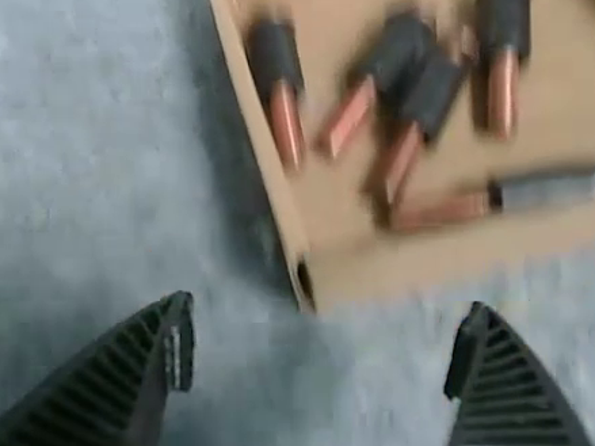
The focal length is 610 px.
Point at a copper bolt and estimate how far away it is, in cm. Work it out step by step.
Location: (343, 124)
Edges: (322, 151), (373, 85)
Apparent size = sqrt((373 - 322)**2 + (151 - 85)**2) = 83 px
Real size ~ 3.0 cm
Distance from the camera = focal length * real size / apparent size = 610 * 3.0 / 83 = 22.0 cm
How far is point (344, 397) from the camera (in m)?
0.168
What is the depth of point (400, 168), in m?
0.195
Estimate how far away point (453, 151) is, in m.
0.205
